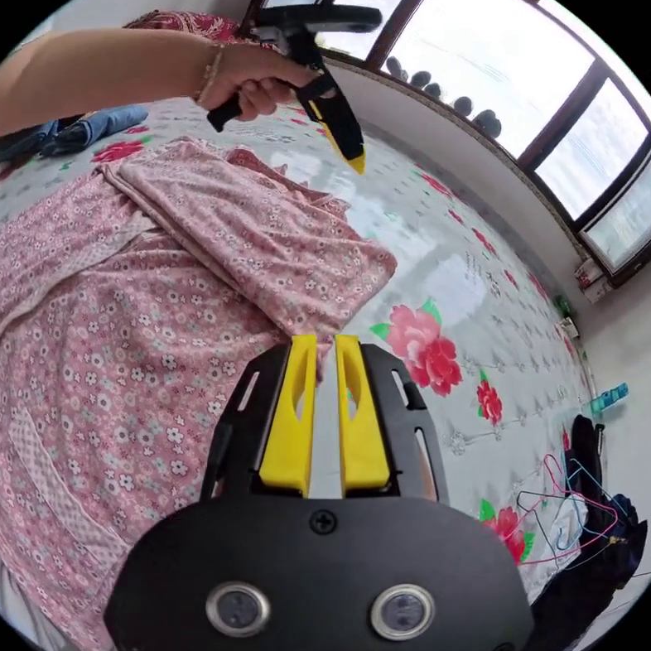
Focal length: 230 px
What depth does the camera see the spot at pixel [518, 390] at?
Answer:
344 mm.
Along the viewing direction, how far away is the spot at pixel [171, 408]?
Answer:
142 mm.
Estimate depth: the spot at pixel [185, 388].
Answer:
152 mm.
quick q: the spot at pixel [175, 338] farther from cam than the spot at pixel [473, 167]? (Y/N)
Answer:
N.
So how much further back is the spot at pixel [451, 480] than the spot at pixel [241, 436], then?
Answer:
136 mm.
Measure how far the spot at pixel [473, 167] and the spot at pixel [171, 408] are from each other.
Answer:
1595 mm.
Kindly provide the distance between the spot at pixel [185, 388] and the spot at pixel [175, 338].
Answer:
45 mm.
